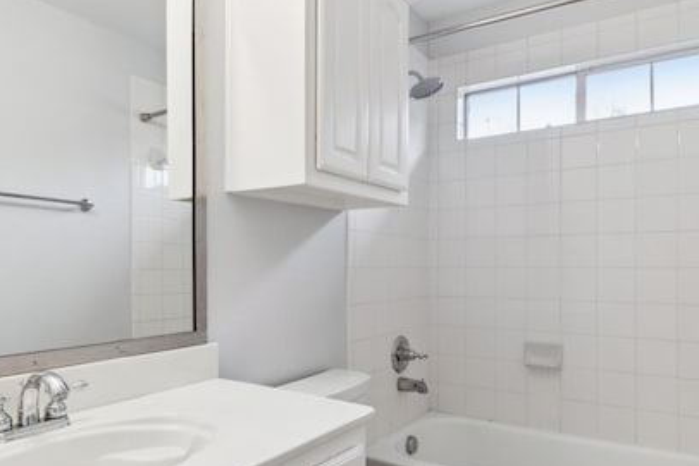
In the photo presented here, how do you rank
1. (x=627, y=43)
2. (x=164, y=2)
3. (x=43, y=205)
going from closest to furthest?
(x=43, y=205)
(x=164, y=2)
(x=627, y=43)

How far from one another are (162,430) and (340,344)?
3.40 feet

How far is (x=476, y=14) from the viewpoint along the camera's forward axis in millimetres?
2602

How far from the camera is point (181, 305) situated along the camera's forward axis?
132cm

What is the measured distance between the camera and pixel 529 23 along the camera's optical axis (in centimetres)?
248

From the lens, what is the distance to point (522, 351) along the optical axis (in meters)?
2.37

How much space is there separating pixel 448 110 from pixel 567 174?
69cm

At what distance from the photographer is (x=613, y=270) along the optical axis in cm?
220

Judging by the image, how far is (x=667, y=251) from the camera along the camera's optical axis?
2.11 m

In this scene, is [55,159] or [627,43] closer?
[55,159]

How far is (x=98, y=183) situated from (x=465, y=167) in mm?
1869

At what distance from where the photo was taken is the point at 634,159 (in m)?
2.20

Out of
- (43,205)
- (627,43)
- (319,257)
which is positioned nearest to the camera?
(43,205)

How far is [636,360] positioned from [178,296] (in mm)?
1938

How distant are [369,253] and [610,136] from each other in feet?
3.91

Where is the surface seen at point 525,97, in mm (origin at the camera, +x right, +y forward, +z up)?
(878, 2554, 666)

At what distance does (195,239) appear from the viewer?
1.37 meters

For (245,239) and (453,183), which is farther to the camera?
(453,183)

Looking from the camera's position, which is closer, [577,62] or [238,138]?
[238,138]

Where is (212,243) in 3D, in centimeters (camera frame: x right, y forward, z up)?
(-40, 142, -3)

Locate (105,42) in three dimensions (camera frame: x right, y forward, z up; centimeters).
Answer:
(-59, 123, 45)

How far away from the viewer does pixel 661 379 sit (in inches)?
81.7

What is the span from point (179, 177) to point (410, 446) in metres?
1.56
